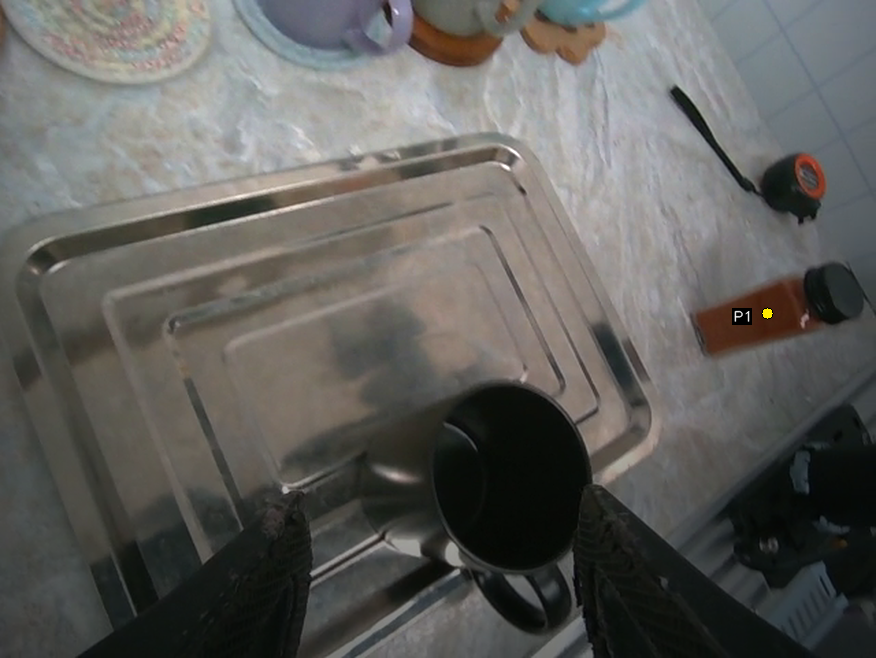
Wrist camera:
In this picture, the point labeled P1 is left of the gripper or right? Right
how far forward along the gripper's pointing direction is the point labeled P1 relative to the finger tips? 0.282 m
